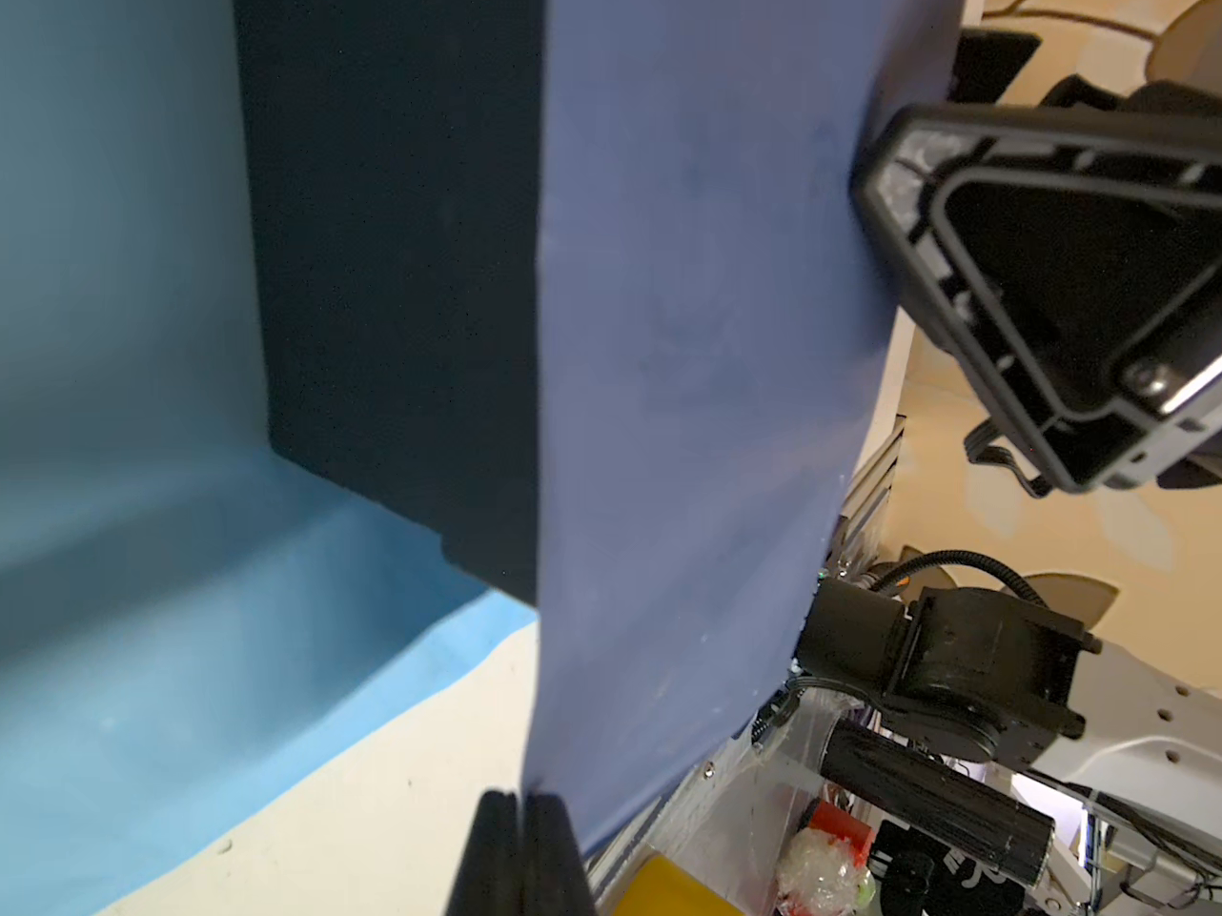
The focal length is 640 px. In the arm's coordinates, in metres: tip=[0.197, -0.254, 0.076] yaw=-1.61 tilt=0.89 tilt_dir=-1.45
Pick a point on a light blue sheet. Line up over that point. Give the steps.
Light blue sheet: at (3, 626)
Spot straight below the gripper: (279, 661)
Offset right in the image ≈ -0.040 m
Offset up in the image ≈ 0.028 m
Image right, in the arm's axes = (cos(yaw), sin(yaw)) = (cos(-1.61), sin(-1.61)) = (-0.039, -0.999)
Image up, in the arm's axes = (-sin(yaw), cos(yaw)) = (0.999, -0.039)
Move = offset right × image right + offset up × image up = -0.040 × (-0.039, -0.999) + 0.028 × (0.999, -0.039) = (0.030, 0.039) m
Goal = tip + move = (0.197, -0.254) + (0.030, 0.039) = (0.227, -0.215) m
Distance to move = √(0.030² + 0.039²) = 0.049 m
Lined up to begin with (within 0.02 m)? 0.049 ≥ 0.02, so no
